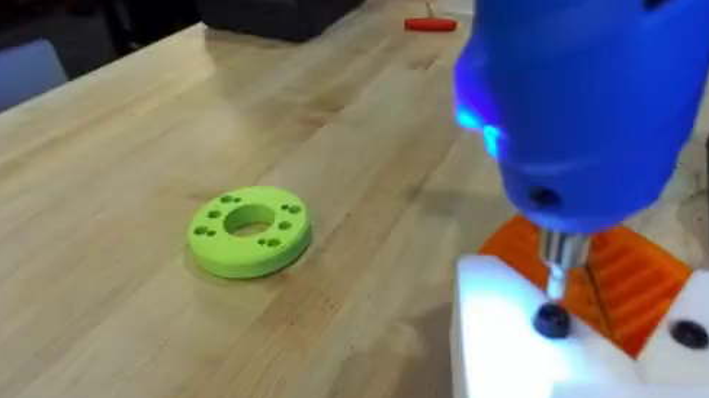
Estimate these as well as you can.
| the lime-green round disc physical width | 85 millimeters |
